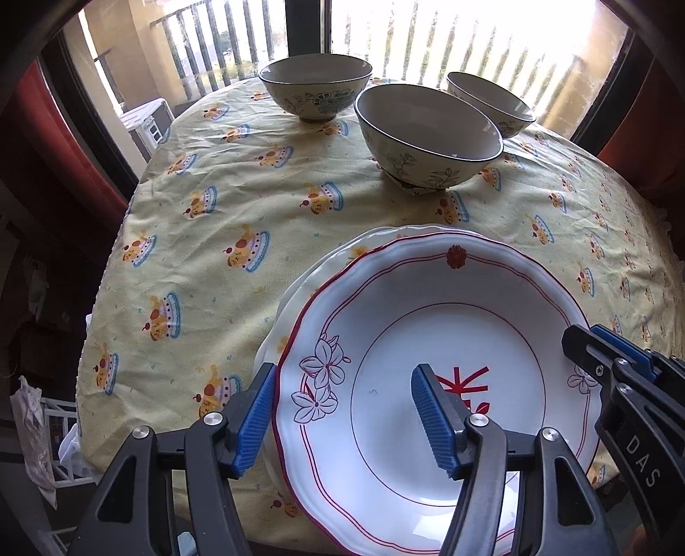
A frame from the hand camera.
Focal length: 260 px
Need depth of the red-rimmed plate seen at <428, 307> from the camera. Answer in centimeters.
About 13.7 centimeters.
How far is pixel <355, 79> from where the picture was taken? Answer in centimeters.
About 18.7 centimeters.
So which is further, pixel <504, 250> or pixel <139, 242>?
Pixel <139, 242>.
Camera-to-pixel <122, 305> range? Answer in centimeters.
About 16.4 centimeters.
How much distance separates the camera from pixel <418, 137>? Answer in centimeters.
About 20.6 centimeters.
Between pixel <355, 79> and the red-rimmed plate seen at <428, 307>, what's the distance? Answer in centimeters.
About 22.4 centimeters.
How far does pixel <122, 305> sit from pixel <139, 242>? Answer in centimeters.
About 6.4 centimeters.
